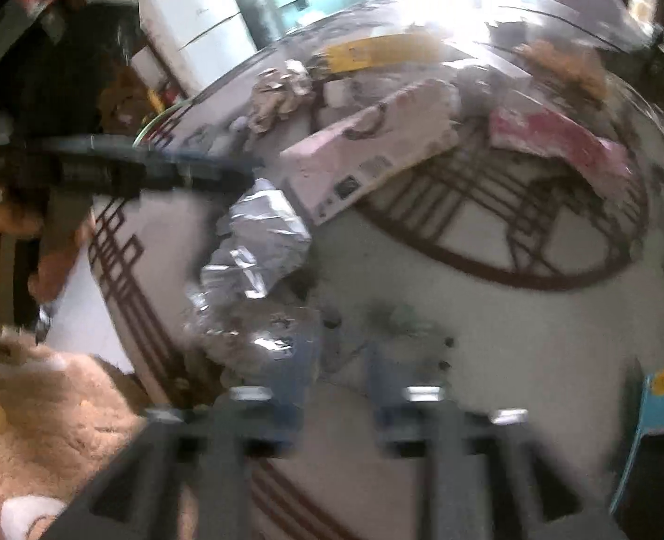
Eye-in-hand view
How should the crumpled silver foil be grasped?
With a gentle pinch

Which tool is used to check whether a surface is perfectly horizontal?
A spirit level

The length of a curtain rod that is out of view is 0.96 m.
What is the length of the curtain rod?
0.96 m

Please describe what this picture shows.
A gripper is positioned over a pale table with a dark geometric pattern, on which lie crumpled foil, a pale pink box and assorted wrappers.

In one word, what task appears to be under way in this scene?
Cleaning

Would you say the spot at (393, 251) sits under 6.1 inches away from the camera?
No.

In this picture, how far from the camera is the table near (474, 328)? I need it in inches. A rough figure will do.
7 inches.

At what distance from the camera does the pale pink box near (371, 150) appear? I need it in inches. A rough figure will do.
9 inches.

